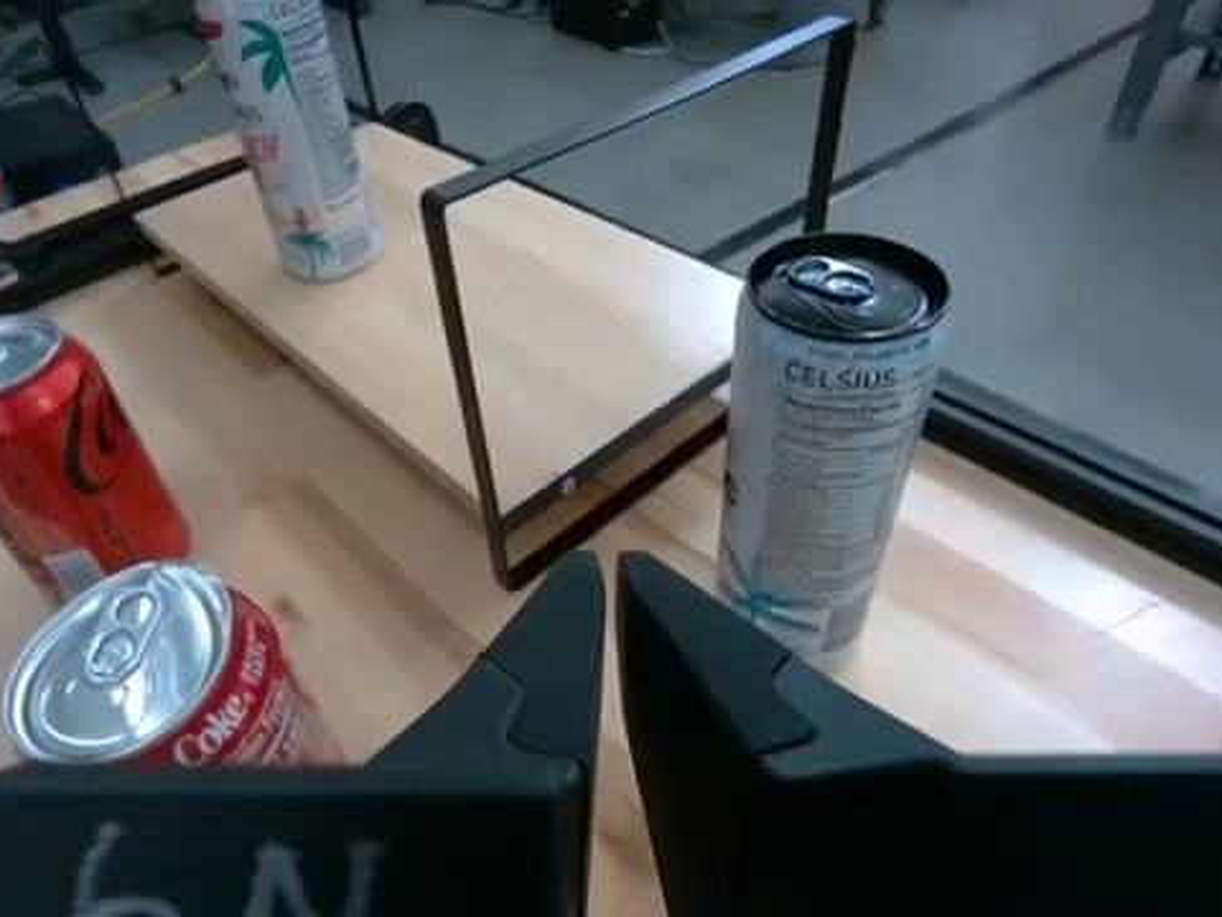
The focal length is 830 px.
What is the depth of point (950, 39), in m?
3.10
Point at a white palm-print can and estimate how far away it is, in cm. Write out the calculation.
Position in the image: (296, 103)
Edge pixels: (246, 145), (350, 118)
Size in the image = sqrt((350 - 246)^2 + (145 - 118)^2) = 107 px
Actual size: about 5.6 cm
Distance = focal length * actual size / size in the image = 830 * 5.6 / 107 = 43.4 cm
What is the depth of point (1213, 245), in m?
1.95
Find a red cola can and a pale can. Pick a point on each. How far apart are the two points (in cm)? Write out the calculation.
Red cola can: pixel (154, 683), depth: about 19.0 cm
Pale can: pixel (843, 301), depth: about 22.1 cm
Offset in the image plane: about 19.4 cm
Depth offset = 22.1 - 19.0 = 3.1 cm
Distance = sqrt(offset in the image plane^2 + depth offset^2) = sqrt(19.4^2 + 3.1^2) = 19.6 cm
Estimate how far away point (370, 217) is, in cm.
48.2
